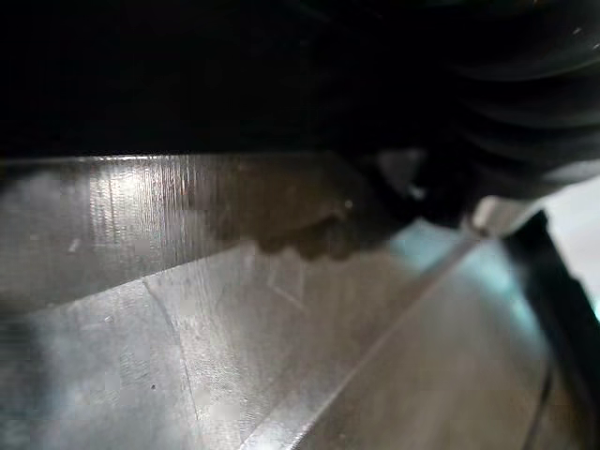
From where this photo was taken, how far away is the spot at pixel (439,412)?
Roughly 9.2 cm.
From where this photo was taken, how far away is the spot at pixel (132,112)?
Roughly 4.9 cm.
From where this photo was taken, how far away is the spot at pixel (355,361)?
Roughly 7.9 cm.
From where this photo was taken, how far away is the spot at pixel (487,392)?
Roughly 11.6 cm.
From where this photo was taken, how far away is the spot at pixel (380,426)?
Roughly 7.5 cm.
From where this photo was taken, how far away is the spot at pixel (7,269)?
Roughly 3.6 cm.
